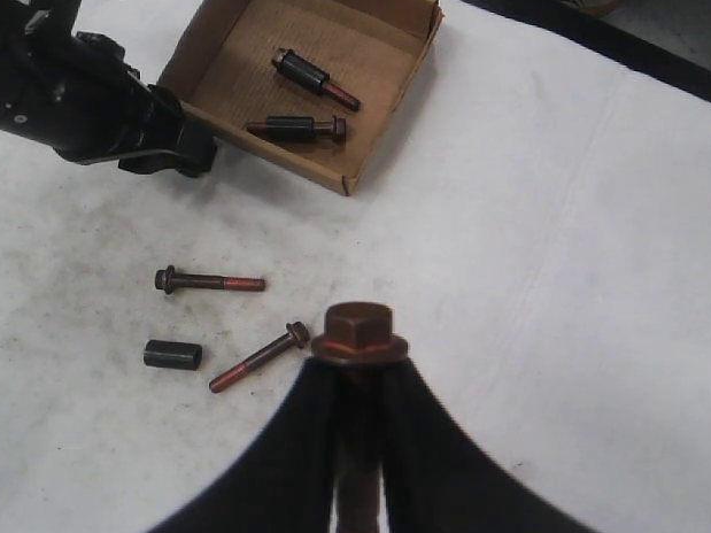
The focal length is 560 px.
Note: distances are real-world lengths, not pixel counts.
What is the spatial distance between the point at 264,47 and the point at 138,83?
14.9cm

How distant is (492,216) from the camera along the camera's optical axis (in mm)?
409

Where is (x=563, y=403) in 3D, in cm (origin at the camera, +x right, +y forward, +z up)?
(13.9, 38.2, -9.1)

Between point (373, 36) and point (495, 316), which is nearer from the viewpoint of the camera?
point (495, 316)

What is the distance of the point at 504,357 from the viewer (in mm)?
390

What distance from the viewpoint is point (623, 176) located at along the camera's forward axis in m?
0.41

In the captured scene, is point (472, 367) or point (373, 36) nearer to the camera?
point (472, 367)

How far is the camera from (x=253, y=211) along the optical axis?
16.48 inches

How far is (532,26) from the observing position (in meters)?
0.43

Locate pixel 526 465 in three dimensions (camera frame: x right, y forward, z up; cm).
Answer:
(11.2, 37.6, -13.0)

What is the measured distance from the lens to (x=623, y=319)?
391mm

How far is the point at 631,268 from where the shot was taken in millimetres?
397

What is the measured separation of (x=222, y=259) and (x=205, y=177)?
6.5 centimetres

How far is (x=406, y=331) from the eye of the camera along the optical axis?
396 mm

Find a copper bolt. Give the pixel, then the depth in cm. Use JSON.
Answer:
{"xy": [360, 333], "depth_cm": 10.8}

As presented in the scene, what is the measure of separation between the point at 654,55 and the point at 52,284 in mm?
482

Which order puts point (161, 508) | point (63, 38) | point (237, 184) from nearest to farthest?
point (63, 38) → point (161, 508) → point (237, 184)

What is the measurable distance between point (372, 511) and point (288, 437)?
1.83 inches
